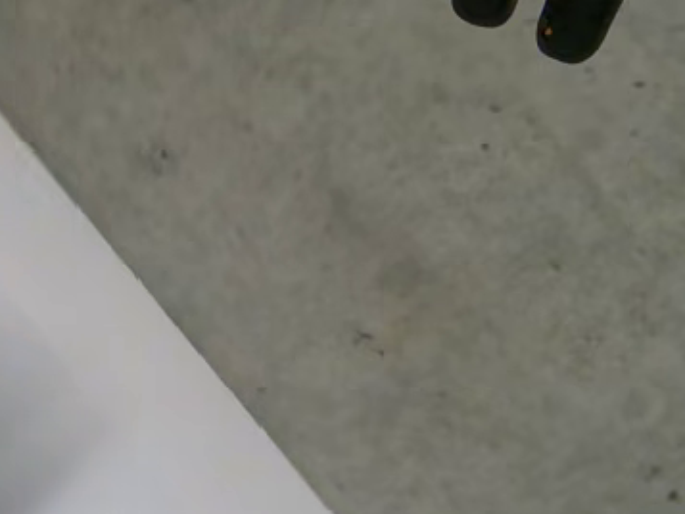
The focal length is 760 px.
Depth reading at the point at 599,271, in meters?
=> roughly 0.560 m
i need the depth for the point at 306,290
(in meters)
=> roughly 0.572 m
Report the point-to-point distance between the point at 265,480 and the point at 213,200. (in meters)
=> roughly 0.206 m
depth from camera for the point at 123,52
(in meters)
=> roughly 0.547 m
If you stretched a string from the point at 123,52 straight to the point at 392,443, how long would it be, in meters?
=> roughly 0.359 m
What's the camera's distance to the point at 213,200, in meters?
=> roughly 0.563 m
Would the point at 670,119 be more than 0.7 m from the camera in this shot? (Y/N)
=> N
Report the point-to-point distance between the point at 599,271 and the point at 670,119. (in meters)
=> roughly 0.114 m
